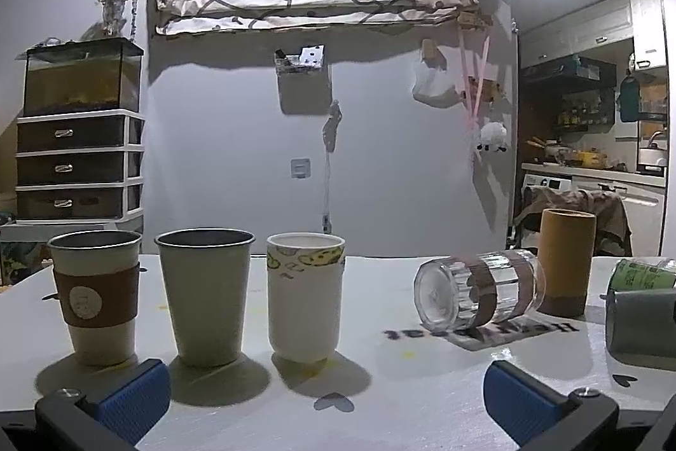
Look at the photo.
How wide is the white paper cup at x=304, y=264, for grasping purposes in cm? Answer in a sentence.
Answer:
The real-world width of the white paper cup at x=304, y=264 is close to 6.0cm.
